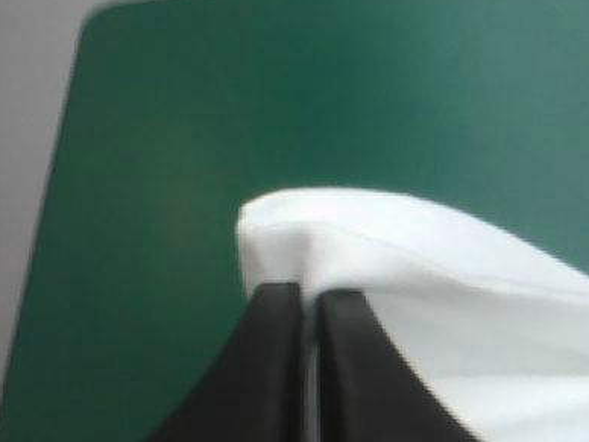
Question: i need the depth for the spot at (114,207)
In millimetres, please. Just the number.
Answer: 608

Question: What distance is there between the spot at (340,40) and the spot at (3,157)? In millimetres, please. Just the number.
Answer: 1311

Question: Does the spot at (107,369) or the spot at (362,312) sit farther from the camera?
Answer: spot at (107,369)

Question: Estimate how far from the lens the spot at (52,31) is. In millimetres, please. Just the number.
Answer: 1904

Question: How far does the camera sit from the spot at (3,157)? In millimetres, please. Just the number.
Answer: 1744

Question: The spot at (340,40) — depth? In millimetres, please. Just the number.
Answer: 642

